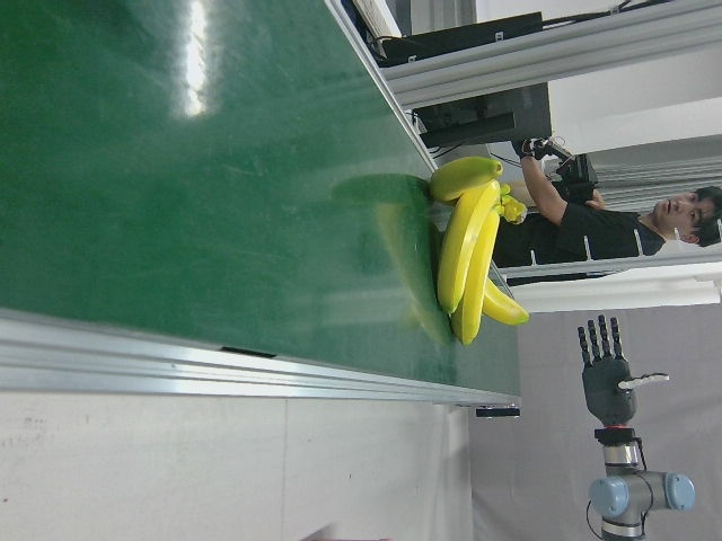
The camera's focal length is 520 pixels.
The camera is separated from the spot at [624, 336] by 156.8 centimetres.
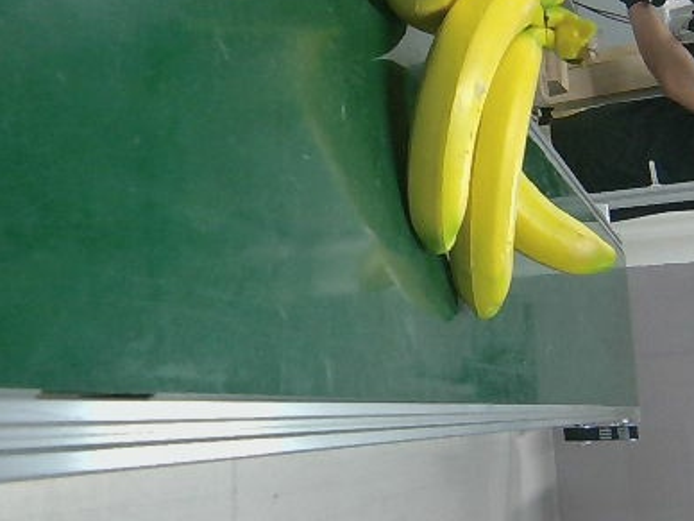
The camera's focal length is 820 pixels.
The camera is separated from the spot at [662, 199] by 162.0 centimetres.
